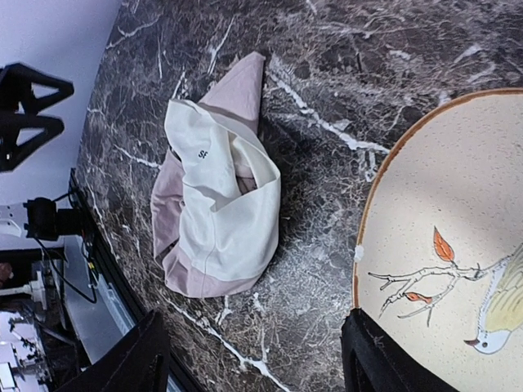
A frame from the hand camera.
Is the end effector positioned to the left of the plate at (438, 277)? Yes.
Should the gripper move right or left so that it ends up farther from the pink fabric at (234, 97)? right
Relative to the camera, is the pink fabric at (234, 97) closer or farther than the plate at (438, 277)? farther
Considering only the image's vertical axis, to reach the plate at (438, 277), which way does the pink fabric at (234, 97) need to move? down
